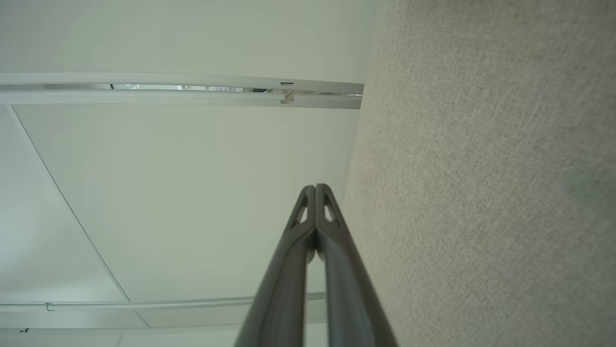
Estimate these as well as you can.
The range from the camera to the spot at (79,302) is 1107 millimeters.
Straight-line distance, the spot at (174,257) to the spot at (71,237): 380 millimeters.
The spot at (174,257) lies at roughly 980 millimeters from the camera.
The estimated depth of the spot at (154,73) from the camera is 617 millimeters.
